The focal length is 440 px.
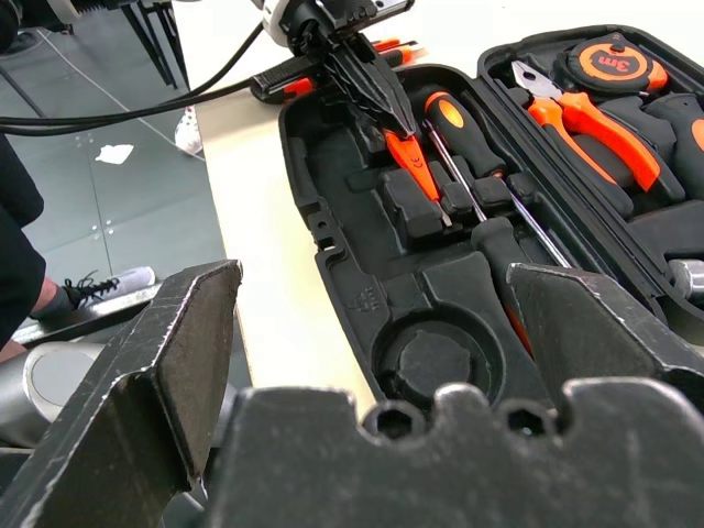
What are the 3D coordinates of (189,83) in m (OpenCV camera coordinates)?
(-0.137, -0.154, 0.374)

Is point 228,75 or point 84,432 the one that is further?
point 228,75

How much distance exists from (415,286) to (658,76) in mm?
235

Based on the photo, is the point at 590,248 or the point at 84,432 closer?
the point at 84,432

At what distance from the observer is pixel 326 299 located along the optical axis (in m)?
0.24

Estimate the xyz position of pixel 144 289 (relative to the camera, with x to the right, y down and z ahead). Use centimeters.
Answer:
(-46.8, 6.4, 99.8)

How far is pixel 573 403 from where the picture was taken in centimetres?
5.2

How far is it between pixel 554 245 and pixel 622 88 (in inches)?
5.58

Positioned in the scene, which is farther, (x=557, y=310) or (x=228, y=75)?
(x=228, y=75)

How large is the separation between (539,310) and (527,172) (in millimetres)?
192

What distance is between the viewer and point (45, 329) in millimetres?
949

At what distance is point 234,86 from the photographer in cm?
35.0

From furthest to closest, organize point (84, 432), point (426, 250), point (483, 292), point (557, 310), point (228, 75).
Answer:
point (228, 75)
point (426, 250)
point (483, 292)
point (557, 310)
point (84, 432)

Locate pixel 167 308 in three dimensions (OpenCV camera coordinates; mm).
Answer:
(-28, 7, 69)

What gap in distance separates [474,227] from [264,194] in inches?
5.35

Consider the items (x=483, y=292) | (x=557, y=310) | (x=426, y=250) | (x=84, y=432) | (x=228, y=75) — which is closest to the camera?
(x=84, y=432)

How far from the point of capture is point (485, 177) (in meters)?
0.26

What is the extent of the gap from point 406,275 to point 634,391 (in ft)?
0.59

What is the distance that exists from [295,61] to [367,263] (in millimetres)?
196

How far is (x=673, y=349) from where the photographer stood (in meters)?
0.06

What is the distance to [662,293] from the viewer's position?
0.20 metres

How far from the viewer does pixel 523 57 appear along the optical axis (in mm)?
324

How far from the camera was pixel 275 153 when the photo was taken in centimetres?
31.2
